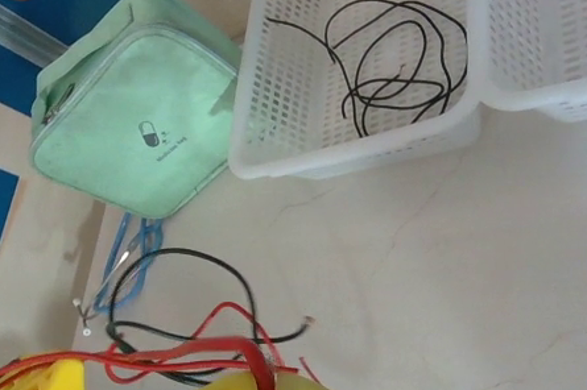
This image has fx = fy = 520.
> How wide is the mint-green pouch, so I know how far to open the claw? [mm] Answer in JSON.
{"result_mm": 266}
> How much distance separates the camera from the mint-green pouch? [mm] Answer in JSON.
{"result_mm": 587}
